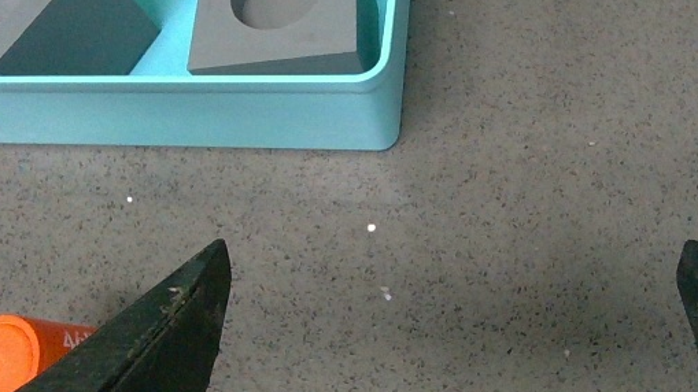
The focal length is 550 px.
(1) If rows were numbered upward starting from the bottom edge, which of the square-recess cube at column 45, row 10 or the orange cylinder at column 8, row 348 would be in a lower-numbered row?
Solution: the orange cylinder
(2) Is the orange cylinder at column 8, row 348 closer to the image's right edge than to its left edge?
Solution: no
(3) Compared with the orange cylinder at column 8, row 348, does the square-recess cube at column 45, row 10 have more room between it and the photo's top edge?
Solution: no
